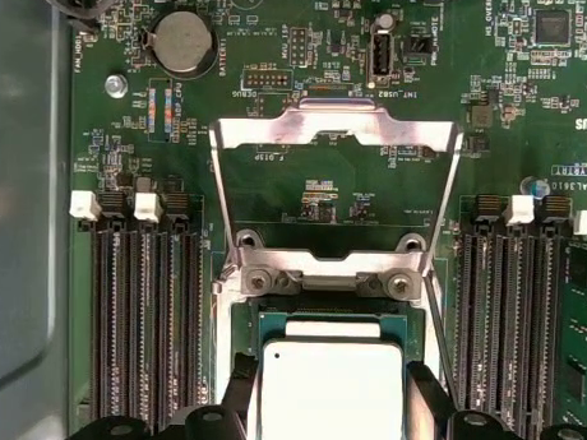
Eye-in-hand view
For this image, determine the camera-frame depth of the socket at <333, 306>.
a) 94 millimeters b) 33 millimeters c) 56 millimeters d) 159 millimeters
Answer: d
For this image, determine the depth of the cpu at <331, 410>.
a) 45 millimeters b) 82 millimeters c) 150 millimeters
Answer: c
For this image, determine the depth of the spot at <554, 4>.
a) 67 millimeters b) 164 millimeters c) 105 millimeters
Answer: b
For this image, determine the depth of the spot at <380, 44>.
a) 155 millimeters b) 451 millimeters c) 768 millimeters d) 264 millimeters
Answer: a
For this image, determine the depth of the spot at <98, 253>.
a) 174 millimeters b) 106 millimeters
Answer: a
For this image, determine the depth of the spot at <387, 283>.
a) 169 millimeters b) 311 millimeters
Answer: a
